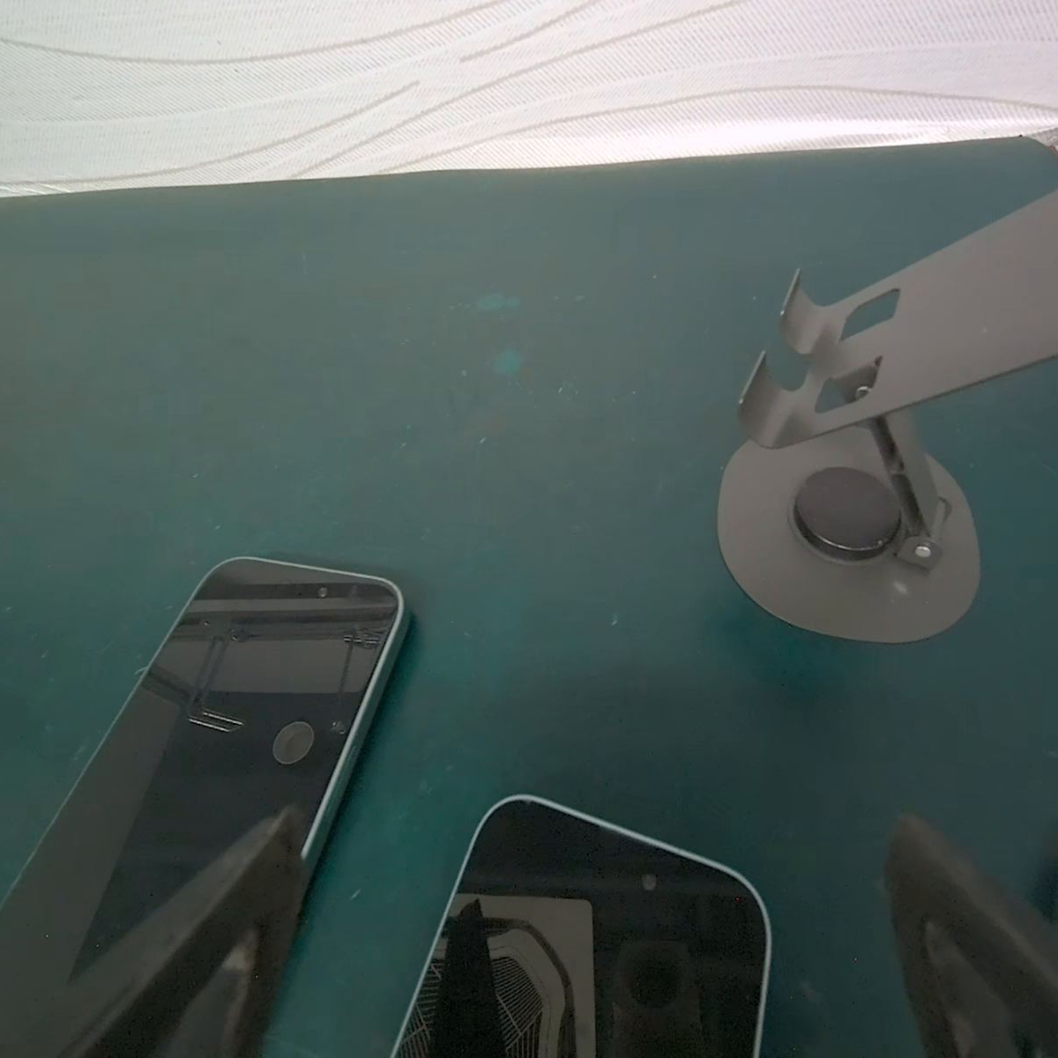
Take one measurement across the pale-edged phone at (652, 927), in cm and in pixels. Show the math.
Actual size ≈ 7.8 cm
Endpoints: (439, 927), (769, 927)
Size in the image = 769 - 439 = 330 px
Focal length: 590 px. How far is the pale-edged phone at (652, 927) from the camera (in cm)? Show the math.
Depth = focal length · actual size / size in the image = 590 · 7.8 / 330 = 13.9 cm
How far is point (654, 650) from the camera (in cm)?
18.5
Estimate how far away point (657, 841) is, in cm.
15.3
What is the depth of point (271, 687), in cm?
18.2
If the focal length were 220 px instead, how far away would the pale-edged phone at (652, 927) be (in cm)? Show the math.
Depth = focal length · actual size / size in the image = 220 · 7.8 / 330 = 5.2 cm
